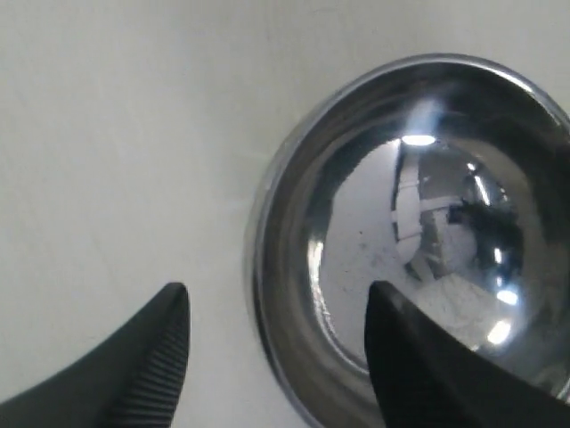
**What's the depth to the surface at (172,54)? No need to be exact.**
181 millimeters

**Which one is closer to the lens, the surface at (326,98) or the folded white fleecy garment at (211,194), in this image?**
No folded white fleecy garment in view

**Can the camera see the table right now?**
Yes

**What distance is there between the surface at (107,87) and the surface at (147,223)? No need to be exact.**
55 millimeters

